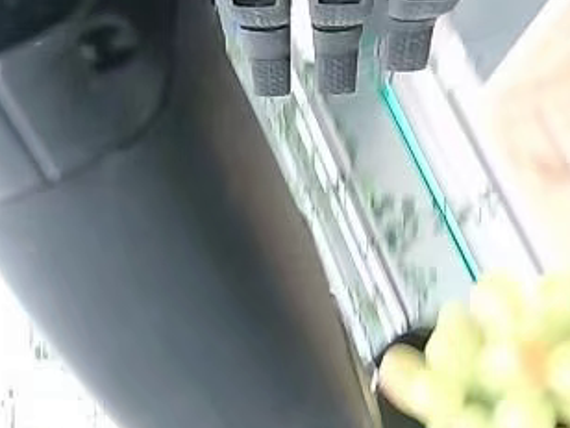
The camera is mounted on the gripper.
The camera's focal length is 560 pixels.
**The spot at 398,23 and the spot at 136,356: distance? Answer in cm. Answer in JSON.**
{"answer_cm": 11.5}

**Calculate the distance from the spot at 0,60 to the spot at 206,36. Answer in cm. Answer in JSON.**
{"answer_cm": 2.4}

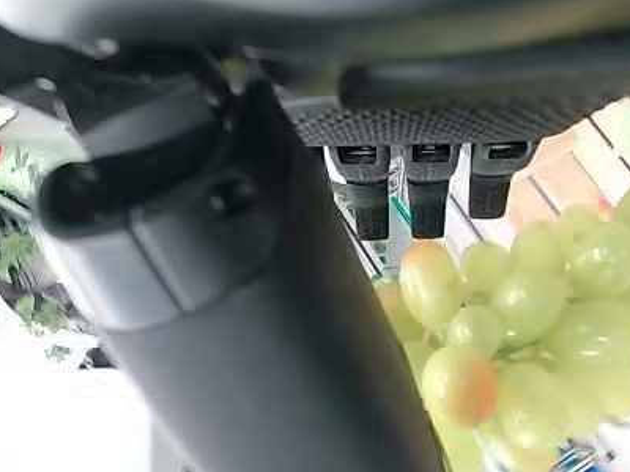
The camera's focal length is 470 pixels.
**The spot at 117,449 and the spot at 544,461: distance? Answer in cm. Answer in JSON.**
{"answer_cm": 13.4}

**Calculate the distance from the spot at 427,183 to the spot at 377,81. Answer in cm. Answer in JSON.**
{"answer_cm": 9.5}

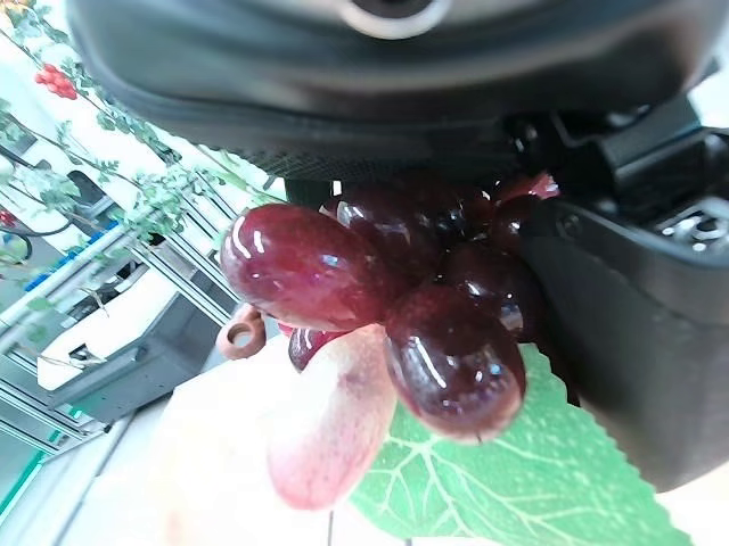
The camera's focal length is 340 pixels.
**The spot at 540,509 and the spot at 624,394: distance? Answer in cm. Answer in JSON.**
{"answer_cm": 3.2}

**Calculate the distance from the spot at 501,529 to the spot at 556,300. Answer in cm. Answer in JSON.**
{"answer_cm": 5.5}

